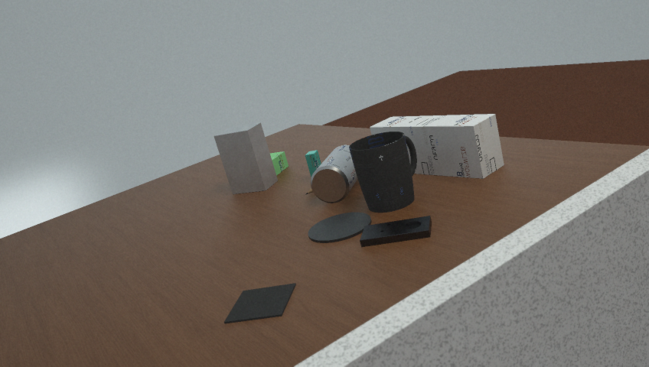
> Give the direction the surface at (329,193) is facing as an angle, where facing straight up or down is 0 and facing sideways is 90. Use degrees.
90
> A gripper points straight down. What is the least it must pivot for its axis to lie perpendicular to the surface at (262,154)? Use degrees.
90
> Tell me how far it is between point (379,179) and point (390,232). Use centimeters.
11
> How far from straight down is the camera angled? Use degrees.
73
